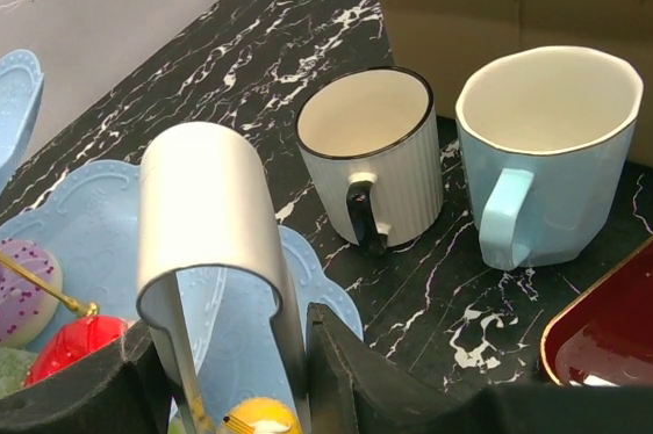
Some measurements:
**Question:** If this photo were flipped left to right, which half would the light-blue mug near [549, 101] appear in, left or right? Answer in JSON.
**Answer:** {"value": "left"}

**Question:** If a scanner moves across this frame right to left, which of the light-blue mug near [549, 101] or the white mug near [367, 128] gets scanned earlier? Answer in JSON.
**Answer:** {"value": "the light-blue mug"}

